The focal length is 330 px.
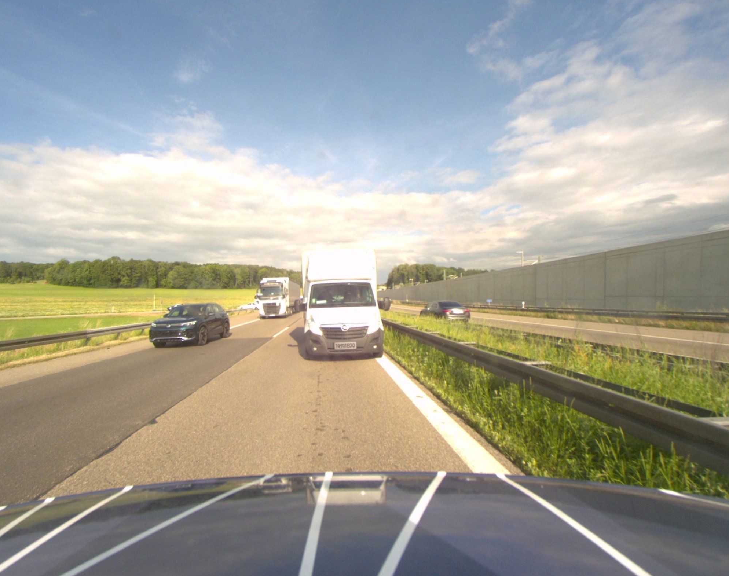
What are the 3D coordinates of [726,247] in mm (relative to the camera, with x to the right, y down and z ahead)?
(22401, -2452, 23669)

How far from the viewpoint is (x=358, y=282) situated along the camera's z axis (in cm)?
952

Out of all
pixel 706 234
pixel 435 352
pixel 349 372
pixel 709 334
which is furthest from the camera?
pixel 706 234

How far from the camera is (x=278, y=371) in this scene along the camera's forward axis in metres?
7.78

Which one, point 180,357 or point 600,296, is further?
point 600,296

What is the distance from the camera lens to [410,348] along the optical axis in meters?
8.52

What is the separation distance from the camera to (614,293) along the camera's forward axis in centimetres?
3171

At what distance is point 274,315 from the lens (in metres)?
29.8

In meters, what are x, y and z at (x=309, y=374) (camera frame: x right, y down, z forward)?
(-1.30, 1.97, 7.44)

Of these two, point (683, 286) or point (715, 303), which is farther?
point (683, 286)

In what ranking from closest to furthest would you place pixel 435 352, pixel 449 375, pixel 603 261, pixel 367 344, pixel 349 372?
pixel 449 375
pixel 435 352
pixel 349 372
pixel 367 344
pixel 603 261

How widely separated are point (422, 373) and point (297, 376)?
2705 millimetres

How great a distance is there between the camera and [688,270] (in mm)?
25835

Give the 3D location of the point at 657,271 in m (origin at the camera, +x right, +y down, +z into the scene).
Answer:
(21.95, -1.12, 27.99)

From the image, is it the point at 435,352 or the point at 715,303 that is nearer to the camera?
the point at 435,352

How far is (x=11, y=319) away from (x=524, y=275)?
7405 centimetres

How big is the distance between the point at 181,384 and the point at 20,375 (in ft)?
17.1

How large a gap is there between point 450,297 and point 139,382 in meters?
67.7

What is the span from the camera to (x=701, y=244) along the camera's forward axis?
25046 mm

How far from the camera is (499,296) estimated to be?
168ft

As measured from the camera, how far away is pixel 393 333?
36.2ft

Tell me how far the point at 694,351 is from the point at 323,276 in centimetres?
1155

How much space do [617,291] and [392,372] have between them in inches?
1252
